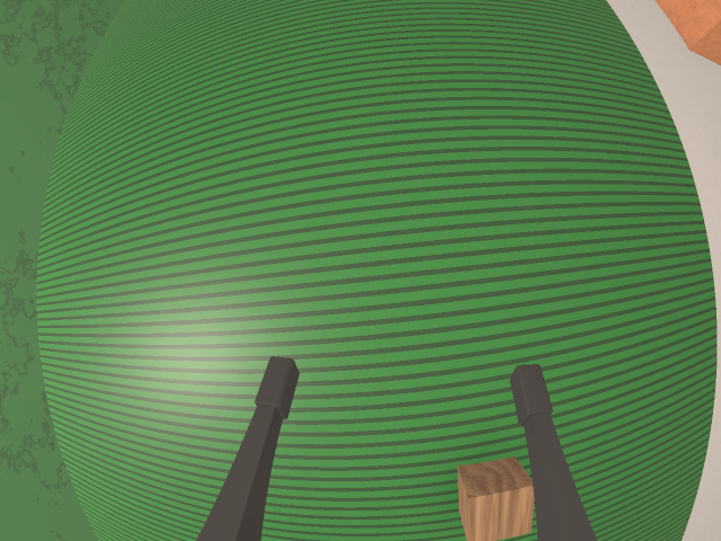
The block at (495, 499) closer than 30 centimetres to the lens? (Y/N)
=> Y
So how far away from us is the surface at (560, 386) in this picture? Spell it out.
=> sixteen centimetres
Guess how far the surface at (401, 295) is from the lens. Spell it out.
=> eighteen centimetres
how far apart the surface at (406, 329) and the block at (495, 499)
Spell it out.
=> eleven centimetres
What distance is the surface at (546, 38) from the camera at? Spell it out.
=> eighteen centimetres
The surface at (180, 268) is how far from the camera? Spell it out.
=> twenty centimetres
For this image, determine the depth of the surface at (303, 353). Spell it out.
=> eighteen centimetres
distance from camera to the surface at (406, 329)? Spell it out.
=> eighteen centimetres
